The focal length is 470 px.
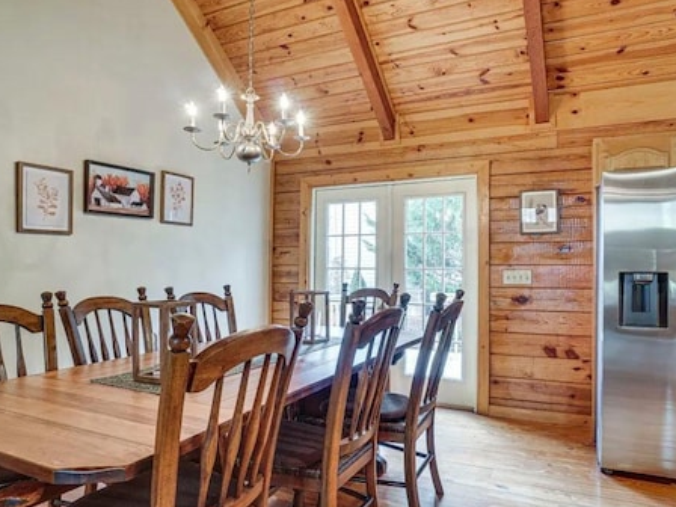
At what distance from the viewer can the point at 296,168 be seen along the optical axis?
15.0 ft

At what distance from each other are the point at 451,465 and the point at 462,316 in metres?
1.34

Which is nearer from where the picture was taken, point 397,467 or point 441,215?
point 397,467

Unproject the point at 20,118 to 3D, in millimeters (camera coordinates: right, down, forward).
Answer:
(-1762, -751, 2781)

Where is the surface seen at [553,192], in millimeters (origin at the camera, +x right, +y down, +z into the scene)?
(1594, -451, 3423)

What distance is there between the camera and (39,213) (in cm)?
287

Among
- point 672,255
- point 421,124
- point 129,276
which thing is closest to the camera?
point 672,255

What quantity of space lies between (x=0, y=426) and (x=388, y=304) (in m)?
2.07

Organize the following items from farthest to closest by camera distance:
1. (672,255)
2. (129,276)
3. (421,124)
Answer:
(421,124), (129,276), (672,255)

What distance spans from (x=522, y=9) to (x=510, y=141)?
3.05 ft

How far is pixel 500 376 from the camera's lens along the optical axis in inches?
142

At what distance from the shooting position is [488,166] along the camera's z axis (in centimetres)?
368

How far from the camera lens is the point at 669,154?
2.91 m

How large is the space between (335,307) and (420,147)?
1.62 meters

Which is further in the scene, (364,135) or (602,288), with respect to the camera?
(364,135)

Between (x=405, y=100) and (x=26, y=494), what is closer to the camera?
(x=26, y=494)

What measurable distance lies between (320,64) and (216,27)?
2.94 ft

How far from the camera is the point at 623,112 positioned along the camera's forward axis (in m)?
3.21

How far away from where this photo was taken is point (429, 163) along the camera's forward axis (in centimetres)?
394

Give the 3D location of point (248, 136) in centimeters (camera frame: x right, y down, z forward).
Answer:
(-45, -59, 244)

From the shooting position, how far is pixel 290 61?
396 centimetres

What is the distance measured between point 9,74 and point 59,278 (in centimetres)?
116

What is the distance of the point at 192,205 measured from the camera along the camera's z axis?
3.85 meters
